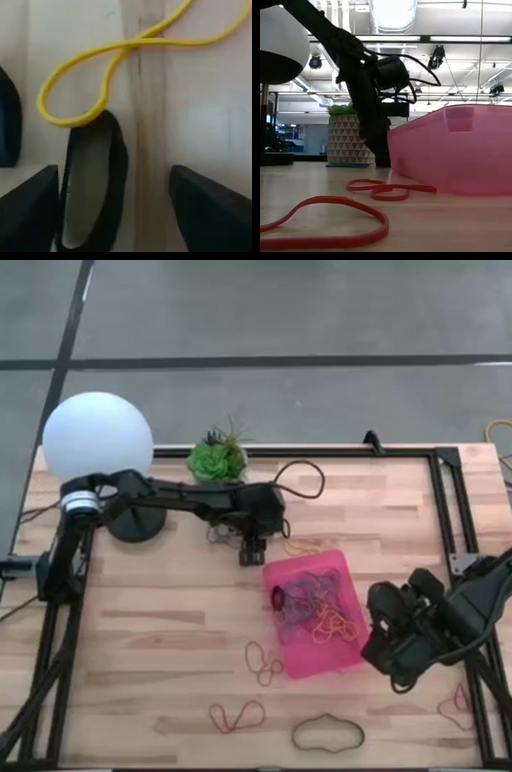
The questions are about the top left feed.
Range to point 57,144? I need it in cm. 10.7 centimetres.
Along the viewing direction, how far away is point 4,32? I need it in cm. 10.8 centimetres.
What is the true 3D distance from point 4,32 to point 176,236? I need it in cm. 9.9 centimetres.
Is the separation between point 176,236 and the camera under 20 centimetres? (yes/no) Yes.
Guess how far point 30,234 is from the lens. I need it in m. 0.068 metres.
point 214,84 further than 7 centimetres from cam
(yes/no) Yes.
